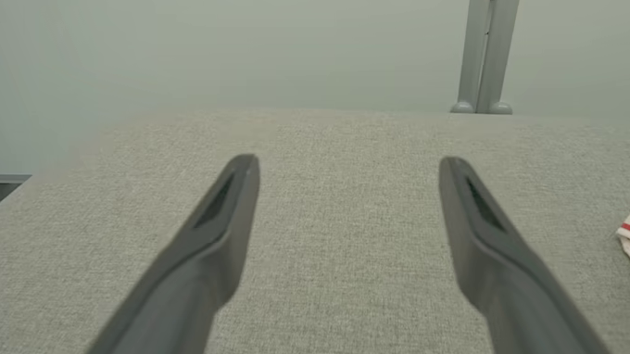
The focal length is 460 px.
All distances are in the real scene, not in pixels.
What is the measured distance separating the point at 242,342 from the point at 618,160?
0.323 metres

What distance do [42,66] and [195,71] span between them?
28.2 cm

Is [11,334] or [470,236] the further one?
[11,334]

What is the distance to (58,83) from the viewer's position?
0.823 m

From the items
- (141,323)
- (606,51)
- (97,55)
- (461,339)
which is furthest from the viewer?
(97,55)

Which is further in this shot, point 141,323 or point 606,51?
point 606,51

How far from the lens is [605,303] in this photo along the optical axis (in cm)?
23.8

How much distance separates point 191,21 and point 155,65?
0.108 m

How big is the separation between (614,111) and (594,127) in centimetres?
42.0

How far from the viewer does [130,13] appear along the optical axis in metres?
0.739

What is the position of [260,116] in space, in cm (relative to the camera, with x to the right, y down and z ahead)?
(-5.4, -6.3, 46.0)

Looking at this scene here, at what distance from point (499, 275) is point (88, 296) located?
25.9 centimetres

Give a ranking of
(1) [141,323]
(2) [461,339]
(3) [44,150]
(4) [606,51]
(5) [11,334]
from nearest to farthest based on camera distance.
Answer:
(1) [141,323], (2) [461,339], (5) [11,334], (4) [606,51], (3) [44,150]

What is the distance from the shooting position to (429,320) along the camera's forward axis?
0.239 m

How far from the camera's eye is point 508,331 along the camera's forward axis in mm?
71

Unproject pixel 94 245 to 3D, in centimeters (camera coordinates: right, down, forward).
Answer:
(-14.7, 4.5, 31.0)

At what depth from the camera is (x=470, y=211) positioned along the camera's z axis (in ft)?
0.286

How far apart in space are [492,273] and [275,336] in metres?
0.181

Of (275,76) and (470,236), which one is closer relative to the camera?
(470,236)

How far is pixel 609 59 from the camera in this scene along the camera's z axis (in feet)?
2.278

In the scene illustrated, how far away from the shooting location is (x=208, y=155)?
396 millimetres

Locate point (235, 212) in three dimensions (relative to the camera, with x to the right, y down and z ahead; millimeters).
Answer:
(-15, 7, 88)

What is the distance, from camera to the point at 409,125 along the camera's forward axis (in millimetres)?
425
